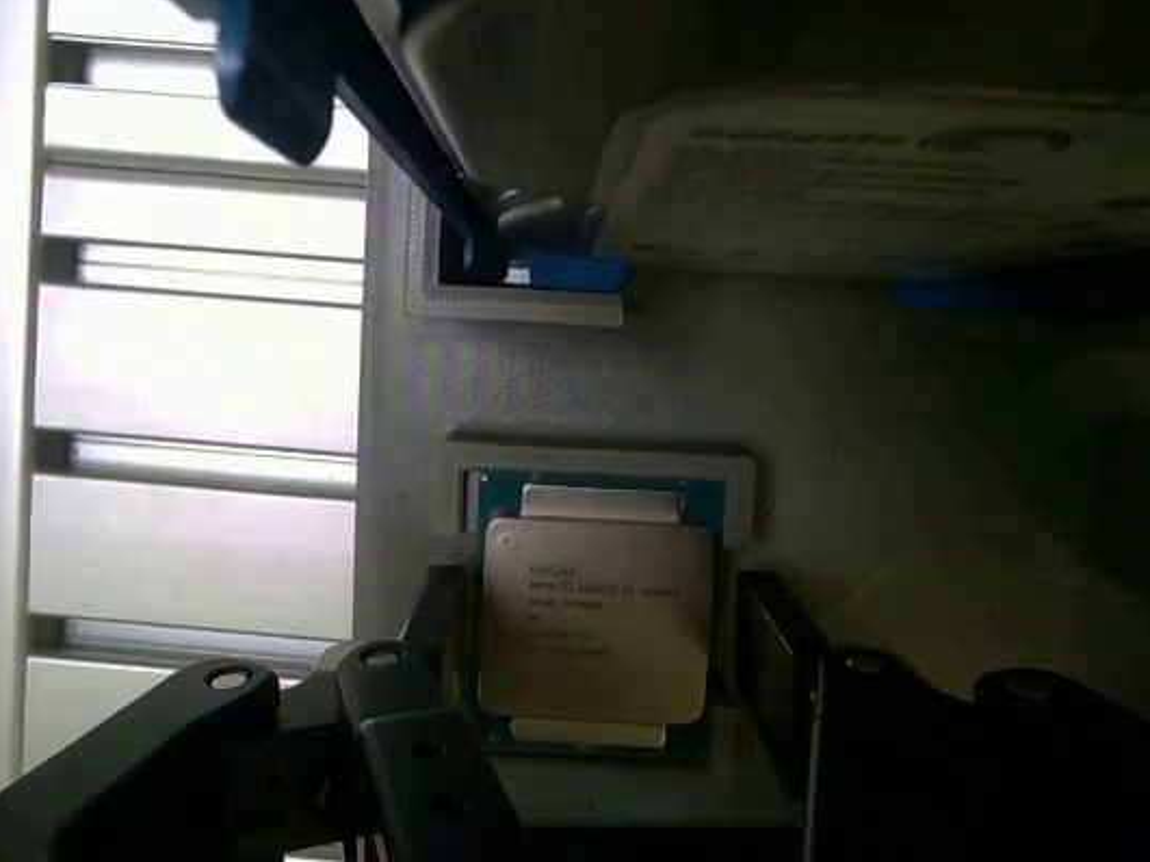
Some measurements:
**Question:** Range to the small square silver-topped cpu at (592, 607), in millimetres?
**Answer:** about 154 millimetres

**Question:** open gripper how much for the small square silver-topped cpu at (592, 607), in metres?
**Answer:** about 0.041 metres

